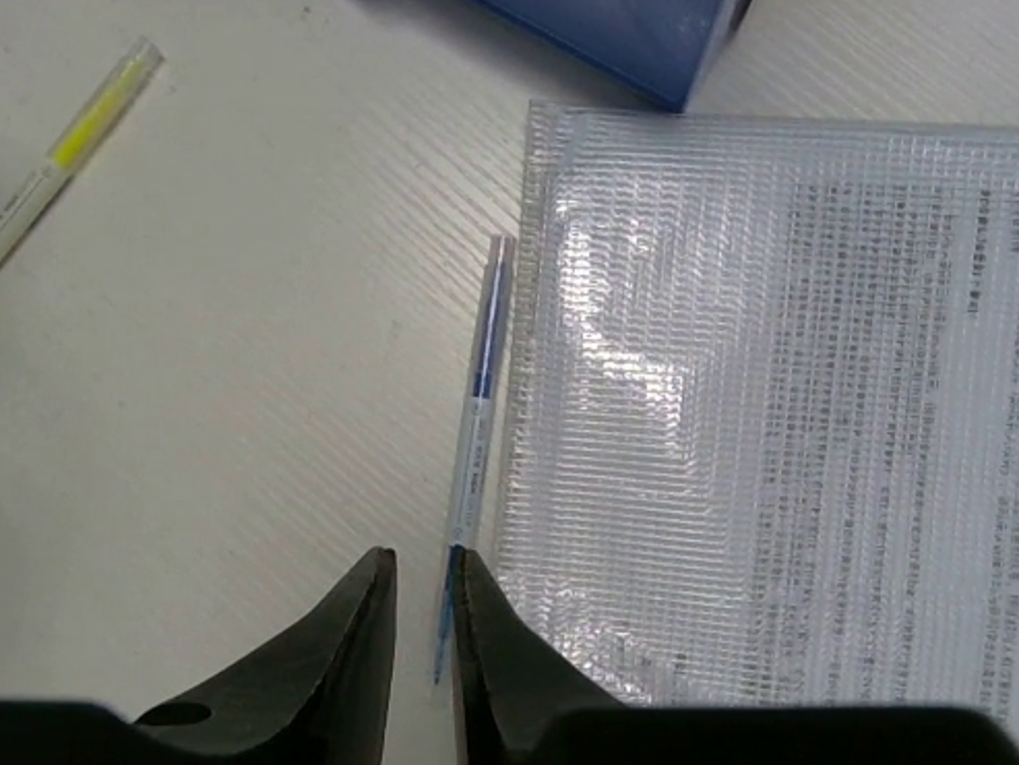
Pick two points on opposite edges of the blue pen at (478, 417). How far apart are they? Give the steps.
Physical size ≈ 14.8 cm
Edges: (441, 680), (504, 235)
Apparent size = √((504 - 441)² + (680 - 235)²) = 449 px
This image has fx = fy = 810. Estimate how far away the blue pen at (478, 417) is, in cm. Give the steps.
Depth = focal length × physical size / apparent size = 810 × 14.8 / 449 = 26.7 cm
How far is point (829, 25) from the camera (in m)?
0.25
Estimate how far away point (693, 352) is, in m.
0.26
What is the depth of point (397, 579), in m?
0.27
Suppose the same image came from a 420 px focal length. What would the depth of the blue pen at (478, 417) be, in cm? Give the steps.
Depth = focal length × physical size / apparent size = 420 × 14.8 / 449 = 13.8 cm
